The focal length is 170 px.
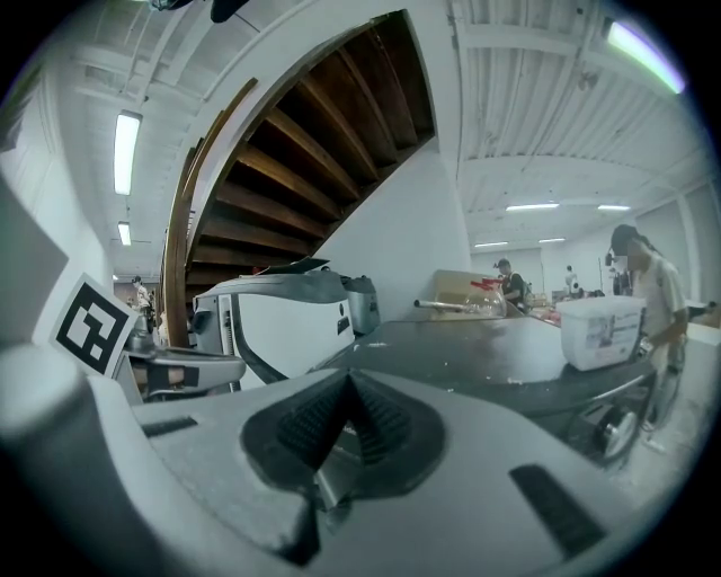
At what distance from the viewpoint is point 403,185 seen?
5.073ft

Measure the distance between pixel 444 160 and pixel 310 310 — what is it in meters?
2.082

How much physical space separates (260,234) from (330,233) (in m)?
0.752

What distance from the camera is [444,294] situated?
4.222 ft

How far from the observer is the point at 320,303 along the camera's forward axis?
21.77 inches

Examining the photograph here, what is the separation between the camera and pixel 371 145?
4.082 feet

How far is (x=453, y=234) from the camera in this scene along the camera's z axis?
1455mm

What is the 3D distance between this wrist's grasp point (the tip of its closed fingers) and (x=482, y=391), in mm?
199

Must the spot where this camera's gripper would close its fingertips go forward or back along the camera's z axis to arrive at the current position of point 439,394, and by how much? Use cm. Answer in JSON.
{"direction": "back", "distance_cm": 3.9}

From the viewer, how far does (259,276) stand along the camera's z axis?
0.559 m

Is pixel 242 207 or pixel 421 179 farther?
pixel 421 179

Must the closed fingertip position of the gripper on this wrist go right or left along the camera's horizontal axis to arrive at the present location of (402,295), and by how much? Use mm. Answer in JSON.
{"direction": "right", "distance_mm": 496}

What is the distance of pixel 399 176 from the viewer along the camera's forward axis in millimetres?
1547

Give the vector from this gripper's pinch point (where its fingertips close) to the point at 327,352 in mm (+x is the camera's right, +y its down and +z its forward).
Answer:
(-76, 159, 437)

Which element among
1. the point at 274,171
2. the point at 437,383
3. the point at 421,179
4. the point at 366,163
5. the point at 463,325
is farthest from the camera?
the point at 421,179

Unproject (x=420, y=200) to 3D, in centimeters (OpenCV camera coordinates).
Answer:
(68.2, -88.1, 151.6)

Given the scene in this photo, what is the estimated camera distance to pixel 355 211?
5.657ft

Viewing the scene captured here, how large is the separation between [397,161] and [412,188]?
1.067 ft

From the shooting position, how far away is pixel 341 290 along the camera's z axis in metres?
0.756

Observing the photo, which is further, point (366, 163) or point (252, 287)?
point (366, 163)

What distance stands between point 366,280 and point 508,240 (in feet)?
16.225

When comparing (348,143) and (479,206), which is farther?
(479,206)

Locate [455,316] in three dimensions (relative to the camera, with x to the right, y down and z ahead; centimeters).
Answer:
(50.0, 13.4, 74.4)

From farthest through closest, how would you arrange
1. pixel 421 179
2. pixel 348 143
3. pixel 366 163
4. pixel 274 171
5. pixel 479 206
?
pixel 479 206
pixel 421 179
pixel 366 163
pixel 348 143
pixel 274 171

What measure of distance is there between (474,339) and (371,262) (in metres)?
1.403

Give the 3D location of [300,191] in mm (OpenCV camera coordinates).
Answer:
(-399, -749, 1174)

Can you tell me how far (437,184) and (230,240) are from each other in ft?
6.414
